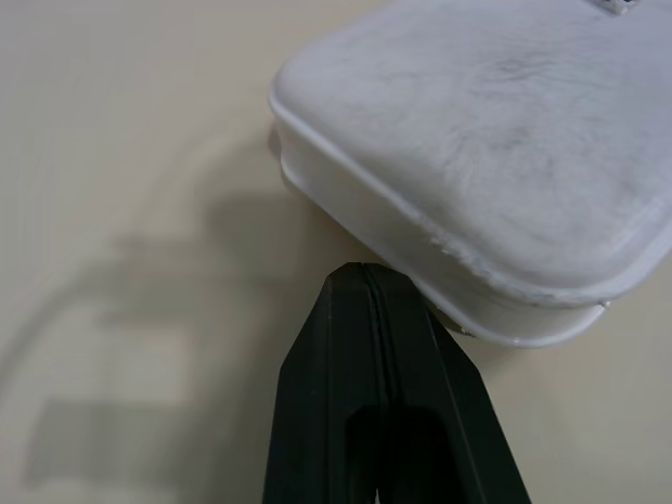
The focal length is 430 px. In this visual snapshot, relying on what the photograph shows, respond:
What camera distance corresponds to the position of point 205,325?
10.2 cm

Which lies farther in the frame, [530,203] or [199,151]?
[199,151]

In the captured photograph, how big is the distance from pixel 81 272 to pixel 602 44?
13.9 centimetres

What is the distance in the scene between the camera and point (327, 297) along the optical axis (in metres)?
0.07

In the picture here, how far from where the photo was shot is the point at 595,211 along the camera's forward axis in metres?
0.07

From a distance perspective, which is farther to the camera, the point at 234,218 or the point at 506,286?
the point at 234,218

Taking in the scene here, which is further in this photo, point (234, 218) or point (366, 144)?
point (234, 218)

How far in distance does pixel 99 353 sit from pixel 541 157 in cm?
10.4

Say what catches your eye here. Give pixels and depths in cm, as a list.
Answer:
- white box (495, 152): 7.4 cm

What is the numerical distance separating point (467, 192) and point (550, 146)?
2.0 centimetres

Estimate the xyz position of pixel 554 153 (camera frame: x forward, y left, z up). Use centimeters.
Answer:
(7.4, -3.8, 1.7)

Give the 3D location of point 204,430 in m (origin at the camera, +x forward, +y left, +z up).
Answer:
(0.091, 0.028, -0.038)

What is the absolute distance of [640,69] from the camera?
0.09 metres

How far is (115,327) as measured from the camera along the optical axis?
104 mm

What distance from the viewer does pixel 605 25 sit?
0.10 metres

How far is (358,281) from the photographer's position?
74mm

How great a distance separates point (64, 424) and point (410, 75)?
107 millimetres

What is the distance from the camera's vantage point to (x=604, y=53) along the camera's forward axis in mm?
93
